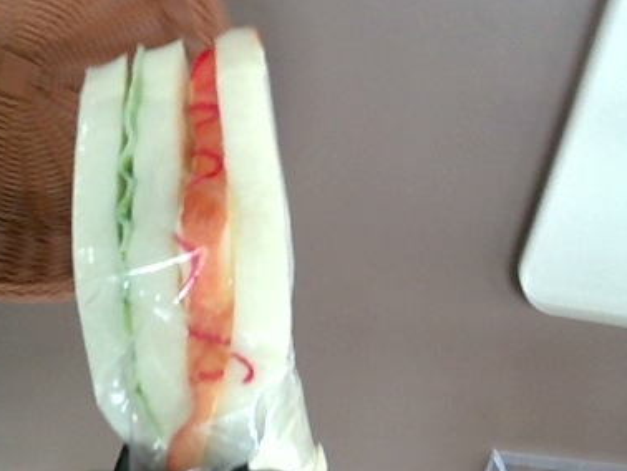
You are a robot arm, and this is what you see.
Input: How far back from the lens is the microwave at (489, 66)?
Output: No microwave in view.
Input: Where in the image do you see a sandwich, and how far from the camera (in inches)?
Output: (184, 262), 4.9 inches
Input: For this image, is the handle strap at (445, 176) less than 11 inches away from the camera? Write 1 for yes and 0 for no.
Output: Not in this picture.
